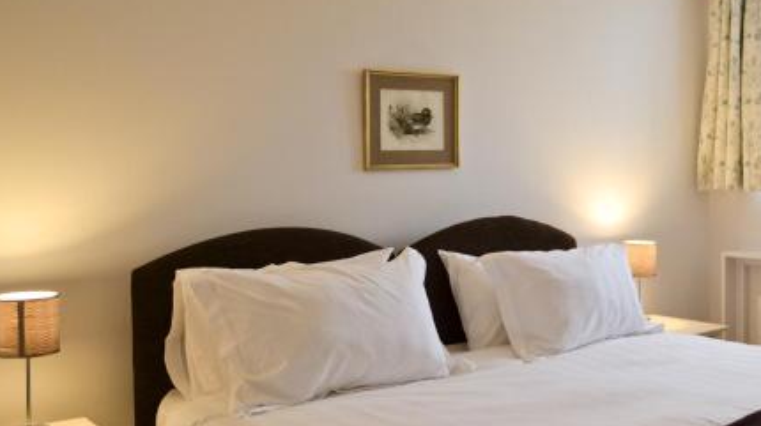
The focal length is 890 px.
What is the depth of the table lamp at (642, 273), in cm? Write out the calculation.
Opposite edges: (625, 240), (644, 306)
Actual span ≈ 30.9 cm
Apparent span = sqrt((644 - 625)^2 + (306 - 240)^2) = 69 px
Distance = focal length * actual span / apparent span = 890 * 30.9 / 69 = 398.6 cm
